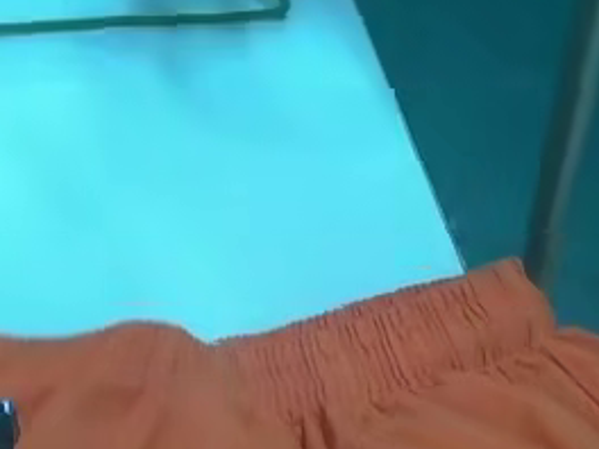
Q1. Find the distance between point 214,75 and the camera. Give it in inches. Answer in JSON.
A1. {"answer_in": 15.1}

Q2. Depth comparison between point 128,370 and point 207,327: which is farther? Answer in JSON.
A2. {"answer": "point 207,327"}

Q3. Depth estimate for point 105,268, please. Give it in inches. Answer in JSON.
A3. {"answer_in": 11.7}

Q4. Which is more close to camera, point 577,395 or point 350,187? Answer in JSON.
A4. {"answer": "point 577,395"}

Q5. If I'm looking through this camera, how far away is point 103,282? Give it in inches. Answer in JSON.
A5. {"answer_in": 11.5}

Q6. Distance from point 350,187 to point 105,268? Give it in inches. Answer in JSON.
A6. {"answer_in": 3.6}

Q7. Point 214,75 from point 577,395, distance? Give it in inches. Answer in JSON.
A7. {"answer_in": 8.5}

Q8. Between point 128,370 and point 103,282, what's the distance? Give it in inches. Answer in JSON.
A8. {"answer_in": 2.8}

